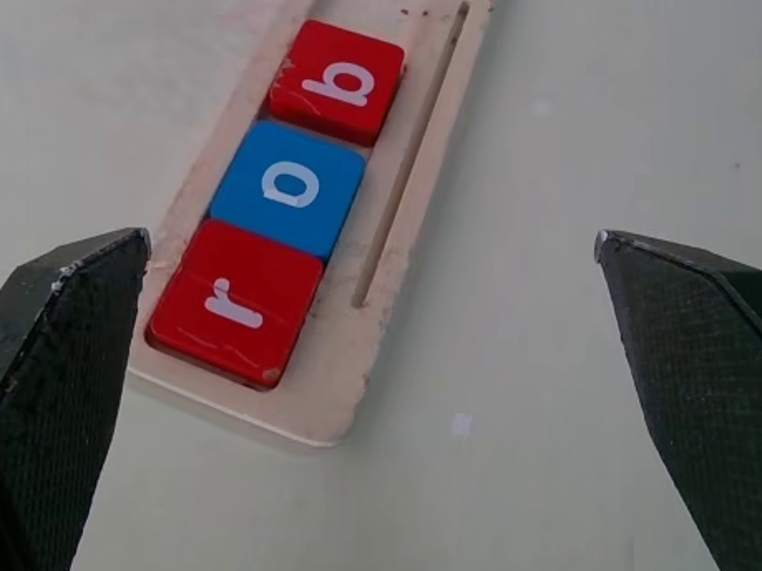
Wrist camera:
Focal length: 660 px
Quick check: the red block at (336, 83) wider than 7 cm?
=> no
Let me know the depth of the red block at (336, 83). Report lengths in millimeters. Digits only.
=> 181
